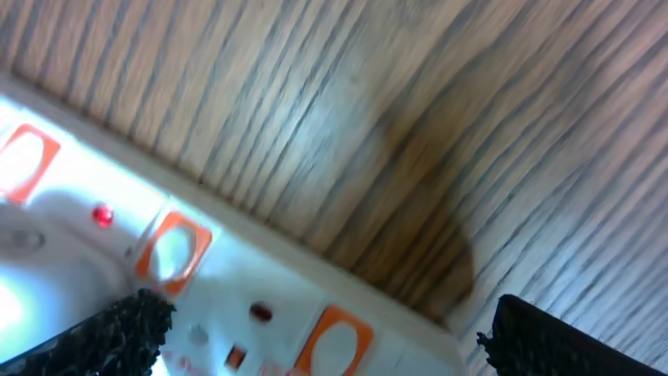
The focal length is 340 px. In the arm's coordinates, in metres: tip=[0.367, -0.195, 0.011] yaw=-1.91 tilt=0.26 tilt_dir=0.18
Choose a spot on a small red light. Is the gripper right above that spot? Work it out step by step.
Small red light: pixel (102, 212)
Going straight down, the gripper lands at: (330, 307)
Error right in the picture ~ -0.067 m
Error up in the picture ~ 0.025 m
Picture right, in the arm's axes = (cos(yaw), sin(yaw)) = (cos(-1.91), sin(-1.91)) = (-0.333, -0.943)
Picture up, in the arm's axes = (-sin(yaw), cos(yaw)) = (0.943, -0.333)
Move = error right * picture right + error up * picture up = -0.067 * (-0.333, -0.943) + 0.025 * (0.943, -0.333) = (0.046, 0.055) m
Goal = tip + move = (0.367, -0.195) + (0.046, 0.055) = (0.413, -0.140) m
Length of the move = sqrt(0.046**2 + 0.055**2) = 0.072 m
Lined up (within 0.02 m)? 0.072 >= 0.02, so no
